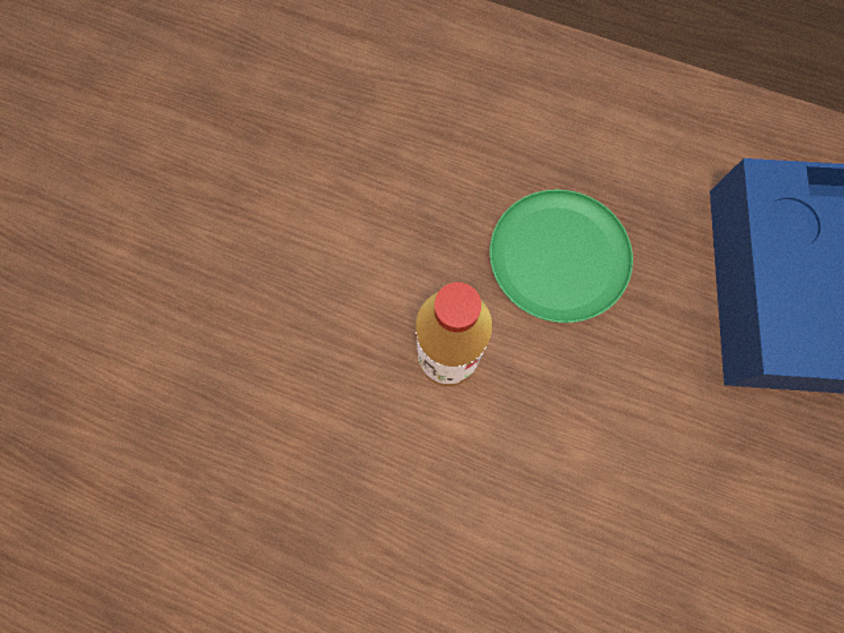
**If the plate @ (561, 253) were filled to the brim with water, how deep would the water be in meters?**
About 0.010 meters

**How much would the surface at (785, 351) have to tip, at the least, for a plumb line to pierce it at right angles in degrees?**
About 0 deg

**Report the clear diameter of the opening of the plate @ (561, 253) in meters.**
About 0.133 meters

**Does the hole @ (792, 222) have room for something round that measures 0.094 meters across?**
No

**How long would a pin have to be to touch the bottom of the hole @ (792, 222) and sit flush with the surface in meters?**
About 0.003 meters

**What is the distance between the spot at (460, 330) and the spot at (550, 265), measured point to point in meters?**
About 0.213 meters

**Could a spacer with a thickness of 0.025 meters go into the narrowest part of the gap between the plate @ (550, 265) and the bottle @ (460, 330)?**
Yes

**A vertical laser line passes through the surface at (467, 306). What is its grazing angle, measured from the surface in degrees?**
About 90 deg

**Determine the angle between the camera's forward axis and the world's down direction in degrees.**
About 15 deg

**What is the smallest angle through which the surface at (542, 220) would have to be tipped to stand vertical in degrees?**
About 90 deg

